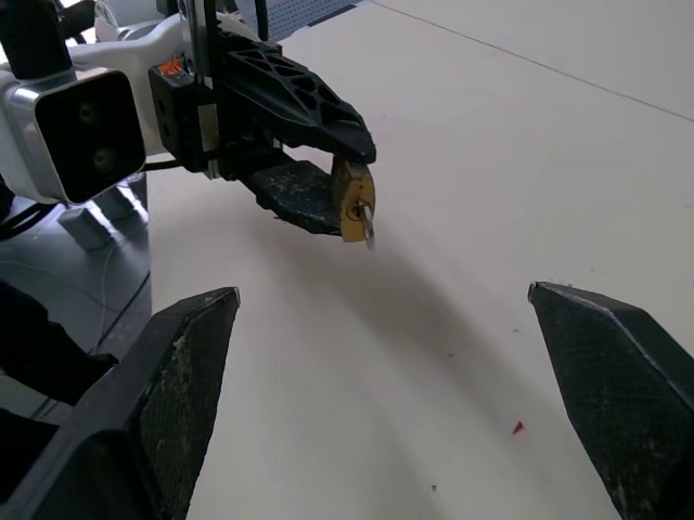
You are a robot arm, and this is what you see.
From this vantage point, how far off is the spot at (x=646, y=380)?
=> 6.3 centimetres
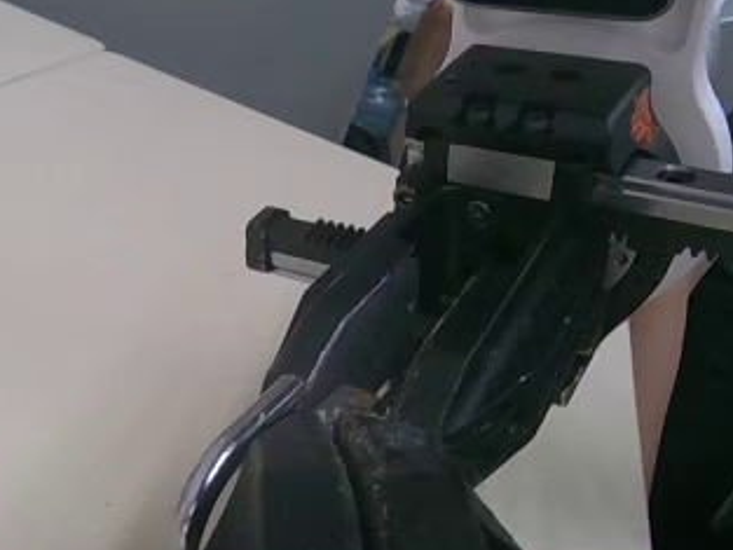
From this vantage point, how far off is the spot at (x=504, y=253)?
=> 16.2 centimetres
